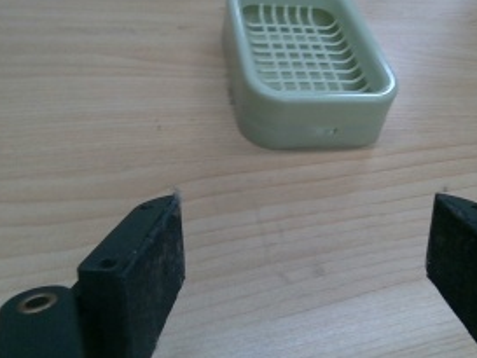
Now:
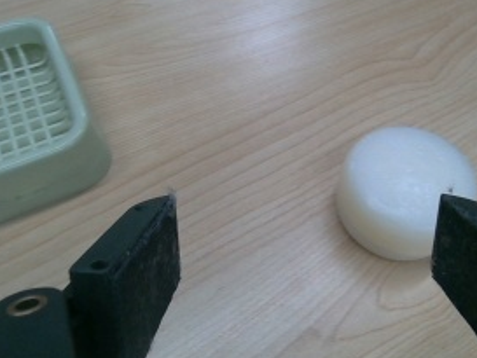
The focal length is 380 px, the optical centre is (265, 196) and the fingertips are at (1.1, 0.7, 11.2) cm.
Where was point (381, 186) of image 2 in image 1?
out of view
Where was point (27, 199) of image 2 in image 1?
[317, 135]
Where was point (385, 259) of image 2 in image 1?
out of view
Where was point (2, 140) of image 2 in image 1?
[300, 78]
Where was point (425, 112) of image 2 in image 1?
out of view
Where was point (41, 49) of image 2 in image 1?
[328, 16]
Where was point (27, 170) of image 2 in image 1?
[339, 108]
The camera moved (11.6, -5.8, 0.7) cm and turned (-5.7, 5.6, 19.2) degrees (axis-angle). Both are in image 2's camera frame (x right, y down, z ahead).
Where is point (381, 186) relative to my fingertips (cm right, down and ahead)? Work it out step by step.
Same point in image 1: out of view, so can't triangulate
Depth ≈ 17.3 cm
Right of the camera = (x - centre x) × depth / focal length = (381 - 265) × 17.3 / 380 = 5.3 cm
Down from the camera = (y - centre y) × depth / focal length = (186 - 196) × 17.3 / 380 = -0.5 cm
From the fingertips = (right, down, depth) - fingertips = (5.3, -0.5, 17.3) - (1.1, 0.7, 11.2) = (4.2, -1.2, 6.1) cm
Between the fingers? no
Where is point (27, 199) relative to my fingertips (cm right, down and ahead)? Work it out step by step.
Same point in image 1: (317, 135)
Lens distortion: small
Without the rotation = (317, 135) rotated by (5.7, -5.6, -19.2) degrees = (251, 89)
Disparity in x = 251 - 27 = 224 px
Pixels from centre = 251 - 265 = -14 px
Depth = (focal length × move right - pixels from centre × move ahead) / disparity = (380 × 11.6 - (-14) × 0.7) / 224 = (4408 - (-9.8)) / 224 = 4417.8 / 224 = 19.7 cm
Right of the camera ≈ -12.5 cm
Down from the camera ≈ 0.2 cm
From the fingertips = (right, down, depth) - fingertips = (-12.5, 0.2, 19.7) - (1.1, 0.7, 11.2) = (-13.6, -0.5, 8.5) cm
Between the fingers? no
